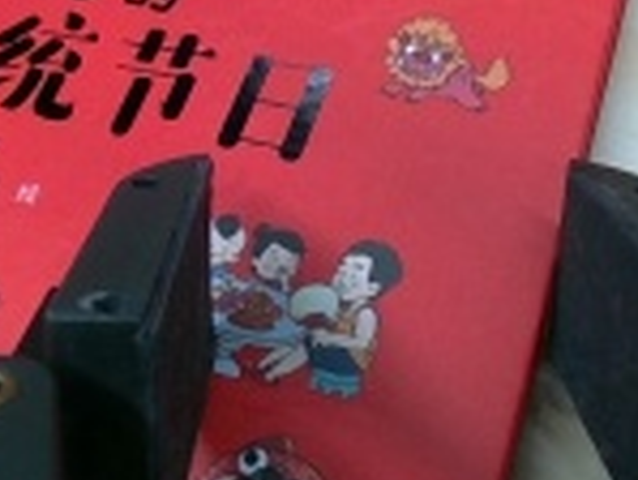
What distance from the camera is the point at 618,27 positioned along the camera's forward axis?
124mm

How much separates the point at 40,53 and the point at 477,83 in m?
0.062

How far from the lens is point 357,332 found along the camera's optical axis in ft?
0.321

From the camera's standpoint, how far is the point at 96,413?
6.8cm

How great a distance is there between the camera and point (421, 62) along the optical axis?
0.374 feet

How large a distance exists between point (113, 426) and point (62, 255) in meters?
0.043

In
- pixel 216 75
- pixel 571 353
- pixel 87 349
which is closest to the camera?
pixel 87 349

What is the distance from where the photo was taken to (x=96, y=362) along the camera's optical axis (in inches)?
2.64

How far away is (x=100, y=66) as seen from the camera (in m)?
0.125

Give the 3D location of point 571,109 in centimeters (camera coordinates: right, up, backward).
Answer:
(2.9, 1.5, -10.6)

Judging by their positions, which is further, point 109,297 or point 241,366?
point 241,366

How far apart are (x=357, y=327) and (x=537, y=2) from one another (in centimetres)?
4.9

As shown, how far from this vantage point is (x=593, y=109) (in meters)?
0.106

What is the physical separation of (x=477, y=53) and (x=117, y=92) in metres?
0.047

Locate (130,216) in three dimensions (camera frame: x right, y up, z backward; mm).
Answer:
(-17, 2, -82)

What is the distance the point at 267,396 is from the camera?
0.096 meters

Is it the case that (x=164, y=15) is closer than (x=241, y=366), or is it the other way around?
(x=241, y=366)

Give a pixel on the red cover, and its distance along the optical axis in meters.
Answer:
[32,36], 0.132 meters
